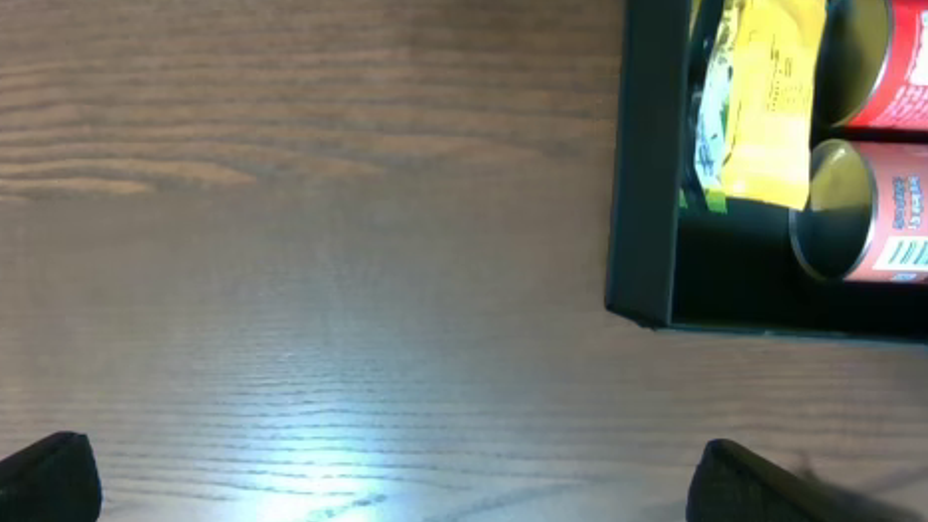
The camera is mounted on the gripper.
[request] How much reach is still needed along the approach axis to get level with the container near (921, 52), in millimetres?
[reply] 215 mm
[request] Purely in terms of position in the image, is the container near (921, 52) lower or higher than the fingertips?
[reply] higher
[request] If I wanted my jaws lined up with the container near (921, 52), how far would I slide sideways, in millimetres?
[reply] right: 232 mm
